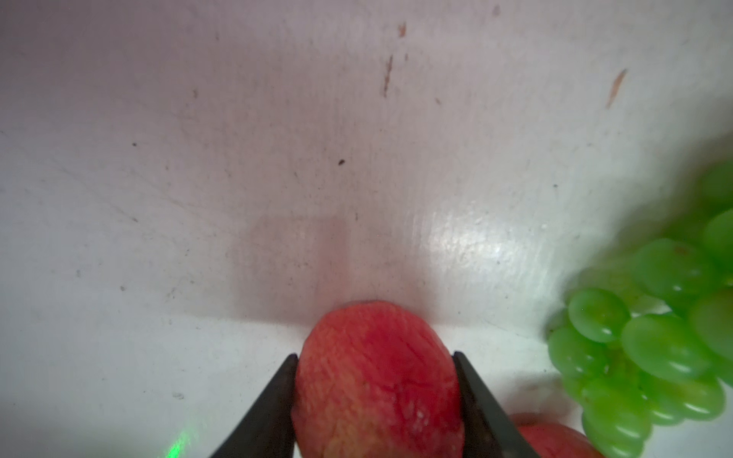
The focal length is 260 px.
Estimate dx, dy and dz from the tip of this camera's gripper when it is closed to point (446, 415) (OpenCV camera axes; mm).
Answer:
(22, -2, -24)

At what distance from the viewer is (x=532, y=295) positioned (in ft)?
0.34

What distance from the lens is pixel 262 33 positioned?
71 mm

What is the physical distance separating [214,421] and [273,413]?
9.9 cm

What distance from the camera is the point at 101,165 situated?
85mm

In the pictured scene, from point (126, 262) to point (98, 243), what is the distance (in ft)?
0.04

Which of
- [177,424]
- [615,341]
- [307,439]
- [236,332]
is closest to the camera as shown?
[307,439]

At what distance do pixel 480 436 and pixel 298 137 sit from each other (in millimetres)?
92

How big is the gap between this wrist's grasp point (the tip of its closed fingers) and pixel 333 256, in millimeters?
42

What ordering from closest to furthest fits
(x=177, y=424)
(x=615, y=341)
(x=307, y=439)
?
1. (x=307, y=439)
2. (x=615, y=341)
3. (x=177, y=424)

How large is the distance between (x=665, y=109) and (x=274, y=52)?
0.12 metres

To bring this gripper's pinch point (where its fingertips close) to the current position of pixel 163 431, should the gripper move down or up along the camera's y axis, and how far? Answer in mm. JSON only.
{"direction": "down", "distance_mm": 55}

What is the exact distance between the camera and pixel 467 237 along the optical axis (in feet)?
0.31

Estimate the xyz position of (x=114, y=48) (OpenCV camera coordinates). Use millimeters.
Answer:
(-72, -47, 73)

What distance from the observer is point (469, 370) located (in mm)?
80

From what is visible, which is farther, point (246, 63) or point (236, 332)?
point (236, 332)

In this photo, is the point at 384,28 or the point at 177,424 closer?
the point at 384,28

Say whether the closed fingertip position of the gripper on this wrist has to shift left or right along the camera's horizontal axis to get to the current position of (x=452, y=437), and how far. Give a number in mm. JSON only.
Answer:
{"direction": "right", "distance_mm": 23}

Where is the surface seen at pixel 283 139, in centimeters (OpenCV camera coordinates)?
(-2.7, -2.6, 8.1)

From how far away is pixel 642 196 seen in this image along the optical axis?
0.09 meters

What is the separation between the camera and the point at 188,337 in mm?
114

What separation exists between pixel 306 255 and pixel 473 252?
63 mm

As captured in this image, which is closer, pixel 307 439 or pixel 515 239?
pixel 307 439

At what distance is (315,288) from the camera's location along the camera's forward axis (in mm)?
104

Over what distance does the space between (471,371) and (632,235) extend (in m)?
0.08

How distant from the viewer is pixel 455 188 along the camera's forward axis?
8.7cm

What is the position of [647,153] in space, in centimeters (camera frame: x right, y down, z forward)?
(8.9, -2.1, 8.1)
